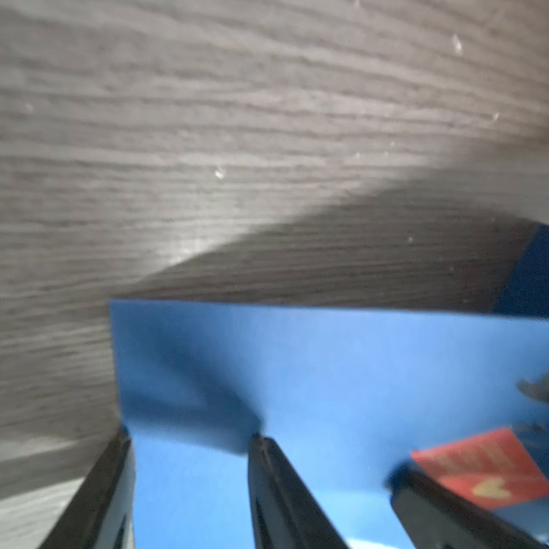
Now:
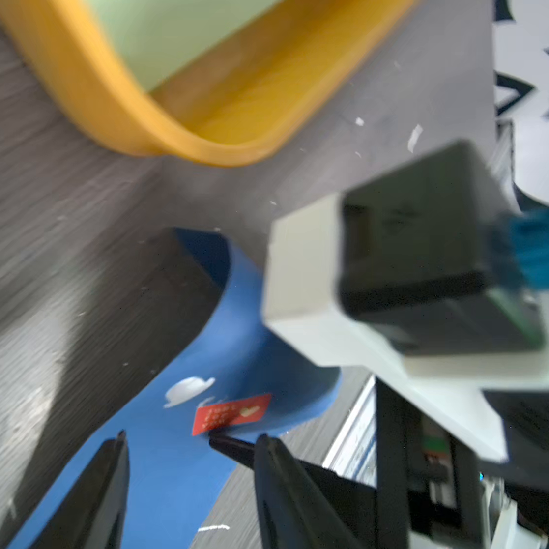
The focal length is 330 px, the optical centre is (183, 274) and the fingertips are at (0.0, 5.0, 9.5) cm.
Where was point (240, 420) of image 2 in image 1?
[463, 492]
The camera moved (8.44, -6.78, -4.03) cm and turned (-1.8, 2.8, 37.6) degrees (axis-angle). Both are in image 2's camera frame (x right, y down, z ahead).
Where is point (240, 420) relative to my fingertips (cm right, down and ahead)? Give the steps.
In image 1: (463, 492)
Lens distortion: small
Corrected for the turn = (463, 492) rotated by (1.8, -2.8, -37.6) degrees = (501, 271)
Disparity in x = 501 - 240 = 261 px
Pixels from centre = 501 - 183 = 318 px
Depth = (focal length × move right - pixels from centre × move ahead) / disparity = (330 × 8.44 - 318 × (-4.03)) / 261 = (2785.2 - (-1281.54)) / 261 = 4066.74 / 261 = 15.6 cm
Right of the camera ≈ 2.7 cm
Down from the camera ≈ 6.5 cm
Offset = (right, down, depth) - fingertips = (2.7, 6.5, 15.6) - (0.0, 5.0, 9.5) = (2.7, 1.5, 6.1) cm
Would closing now pinch that exact spot? no
